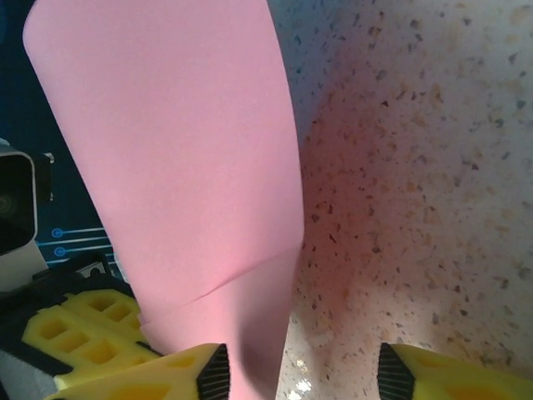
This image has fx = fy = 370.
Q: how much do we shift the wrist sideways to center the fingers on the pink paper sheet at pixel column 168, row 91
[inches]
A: 1.5 to the left
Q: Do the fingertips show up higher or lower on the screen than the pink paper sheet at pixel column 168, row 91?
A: lower
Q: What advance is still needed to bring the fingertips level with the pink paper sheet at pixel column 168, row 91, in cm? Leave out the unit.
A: 4.3
